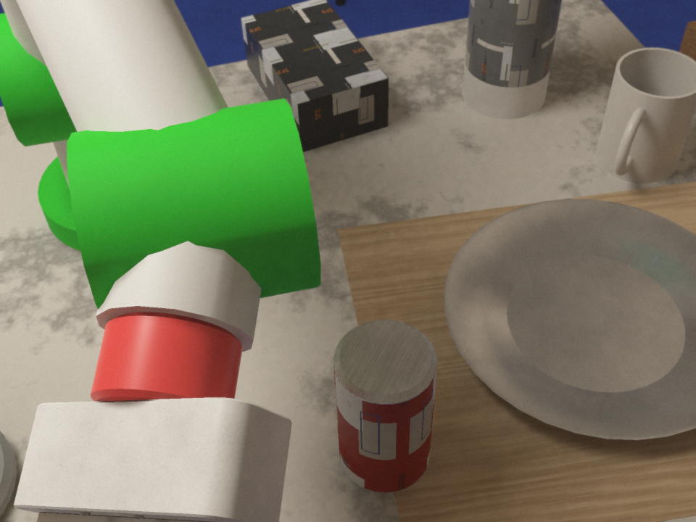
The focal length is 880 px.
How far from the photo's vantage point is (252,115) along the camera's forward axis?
0.458 m

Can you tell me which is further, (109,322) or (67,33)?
(67,33)

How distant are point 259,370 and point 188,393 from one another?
11.26 inches

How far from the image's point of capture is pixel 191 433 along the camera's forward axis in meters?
0.394

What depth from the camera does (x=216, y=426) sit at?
15.30 inches

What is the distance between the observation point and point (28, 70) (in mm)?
670

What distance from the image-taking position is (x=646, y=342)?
2.310ft

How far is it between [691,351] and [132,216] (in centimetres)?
47.1

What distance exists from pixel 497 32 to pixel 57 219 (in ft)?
1.456

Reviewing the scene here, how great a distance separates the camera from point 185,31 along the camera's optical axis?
494 millimetres

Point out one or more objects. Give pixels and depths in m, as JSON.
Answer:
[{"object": "box", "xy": [317, 72], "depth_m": 0.868}, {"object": "can", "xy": [384, 404], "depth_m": 0.537}]

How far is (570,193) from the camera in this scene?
831mm

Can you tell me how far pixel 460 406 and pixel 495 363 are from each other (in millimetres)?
43

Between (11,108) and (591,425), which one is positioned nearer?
(591,425)

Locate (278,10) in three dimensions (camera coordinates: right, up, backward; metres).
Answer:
(-0.075, 0.270, -0.946)

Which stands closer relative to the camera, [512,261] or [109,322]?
[109,322]

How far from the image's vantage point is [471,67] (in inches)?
35.05

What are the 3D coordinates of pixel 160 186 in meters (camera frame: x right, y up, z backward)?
(-0.092, 0.037, -0.433)
